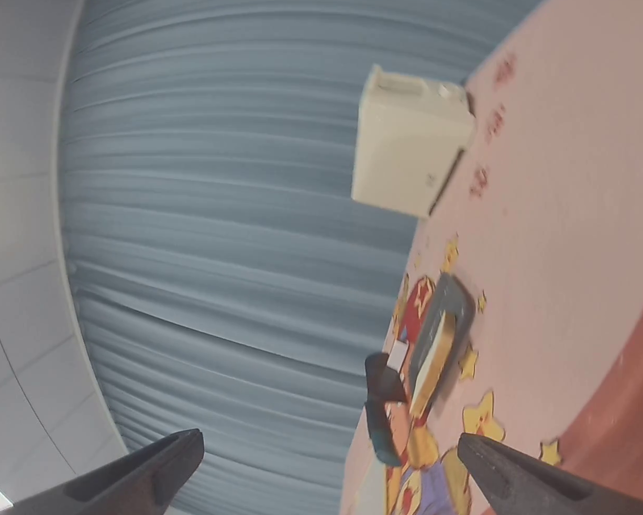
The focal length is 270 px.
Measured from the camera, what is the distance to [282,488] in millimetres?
1720

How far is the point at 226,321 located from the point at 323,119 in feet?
3.513

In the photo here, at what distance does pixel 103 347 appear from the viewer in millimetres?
1677

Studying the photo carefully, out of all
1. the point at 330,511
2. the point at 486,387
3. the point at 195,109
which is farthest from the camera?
the point at 330,511

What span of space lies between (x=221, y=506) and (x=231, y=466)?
1005 millimetres

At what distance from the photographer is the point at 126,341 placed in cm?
159.1

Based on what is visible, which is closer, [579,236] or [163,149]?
[579,236]

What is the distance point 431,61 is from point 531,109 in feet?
3.279

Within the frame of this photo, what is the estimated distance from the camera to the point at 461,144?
0.354m

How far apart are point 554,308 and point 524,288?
0.124 feet

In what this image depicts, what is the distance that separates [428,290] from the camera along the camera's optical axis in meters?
0.416

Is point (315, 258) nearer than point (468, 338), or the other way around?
point (468, 338)

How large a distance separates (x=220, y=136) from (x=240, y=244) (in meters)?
0.496

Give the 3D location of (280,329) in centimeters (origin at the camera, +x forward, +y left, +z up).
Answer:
(131.5, 20.5, -35.3)

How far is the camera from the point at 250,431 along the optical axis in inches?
61.92

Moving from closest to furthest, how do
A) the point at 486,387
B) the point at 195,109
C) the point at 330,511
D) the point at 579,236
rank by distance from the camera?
the point at 579,236 → the point at 486,387 → the point at 195,109 → the point at 330,511

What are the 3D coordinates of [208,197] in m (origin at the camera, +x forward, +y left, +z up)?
(1.221, 0.520, 0.288)

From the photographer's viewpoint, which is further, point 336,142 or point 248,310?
point 248,310

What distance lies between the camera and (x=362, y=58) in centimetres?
96.8

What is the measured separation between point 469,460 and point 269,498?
2714 millimetres

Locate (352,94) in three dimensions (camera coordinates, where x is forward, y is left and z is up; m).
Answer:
(1.012, -0.116, 0.649)

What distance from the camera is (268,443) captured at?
5.179 ft

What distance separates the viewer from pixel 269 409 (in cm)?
148.1
